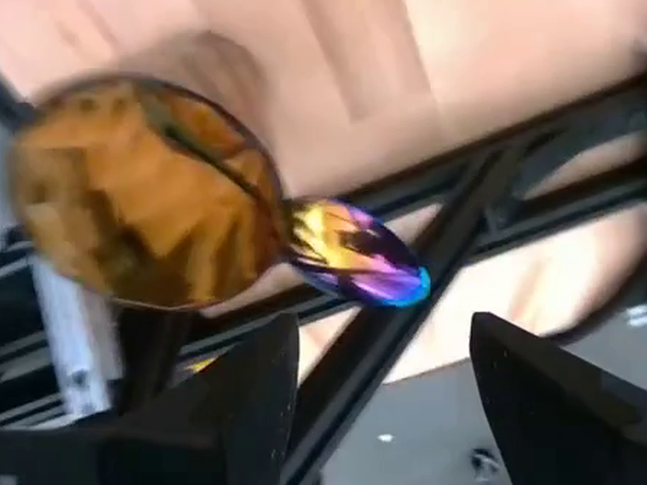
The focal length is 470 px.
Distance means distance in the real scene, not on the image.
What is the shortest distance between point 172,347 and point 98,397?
45 mm

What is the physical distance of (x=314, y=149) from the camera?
10.56 inches

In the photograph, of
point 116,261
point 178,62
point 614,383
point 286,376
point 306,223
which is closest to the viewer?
point 614,383

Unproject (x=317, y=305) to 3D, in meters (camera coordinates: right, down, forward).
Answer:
(-0.004, 0.042, 0.313)

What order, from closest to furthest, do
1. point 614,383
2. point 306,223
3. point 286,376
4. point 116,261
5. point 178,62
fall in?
point 614,383
point 286,376
point 306,223
point 116,261
point 178,62

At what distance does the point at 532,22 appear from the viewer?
23.1 centimetres

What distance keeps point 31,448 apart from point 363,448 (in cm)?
46.1

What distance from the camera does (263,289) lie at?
1.049 ft

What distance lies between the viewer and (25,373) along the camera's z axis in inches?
13.26

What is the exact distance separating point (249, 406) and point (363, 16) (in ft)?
0.694

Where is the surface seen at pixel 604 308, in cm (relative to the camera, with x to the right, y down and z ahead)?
(21.6, 5.0, 34.7)

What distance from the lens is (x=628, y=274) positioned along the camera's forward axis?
328mm

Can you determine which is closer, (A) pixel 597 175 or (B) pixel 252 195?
(B) pixel 252 195

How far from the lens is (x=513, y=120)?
0.859ft

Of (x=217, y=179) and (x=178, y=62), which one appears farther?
(x=178, y=62)

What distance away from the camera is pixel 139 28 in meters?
0.228

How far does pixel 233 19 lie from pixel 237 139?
0.093 metres

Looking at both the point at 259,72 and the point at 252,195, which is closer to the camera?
the point at 252,195

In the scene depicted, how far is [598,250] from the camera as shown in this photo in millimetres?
312

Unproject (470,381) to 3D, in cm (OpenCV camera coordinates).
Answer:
(12.9, 12.2, 40.1)

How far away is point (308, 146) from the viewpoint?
0.267m

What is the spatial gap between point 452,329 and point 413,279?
0.233 meters

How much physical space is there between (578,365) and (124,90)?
14.3 cm
